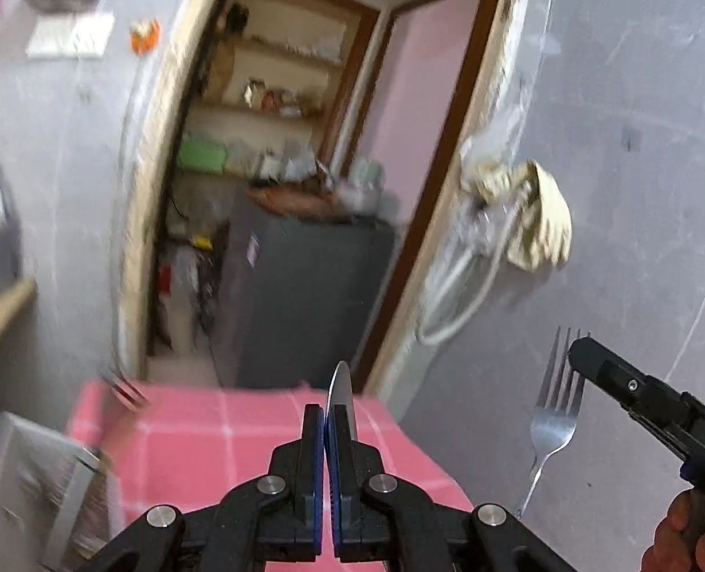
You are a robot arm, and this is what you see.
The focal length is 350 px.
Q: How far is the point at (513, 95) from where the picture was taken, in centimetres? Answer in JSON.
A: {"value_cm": 77.2}
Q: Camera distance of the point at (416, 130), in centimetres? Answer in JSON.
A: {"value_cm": 130.7}
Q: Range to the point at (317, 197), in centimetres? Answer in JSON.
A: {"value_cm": 135.2}
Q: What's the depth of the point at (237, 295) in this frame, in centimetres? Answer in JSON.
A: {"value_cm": 130.8}
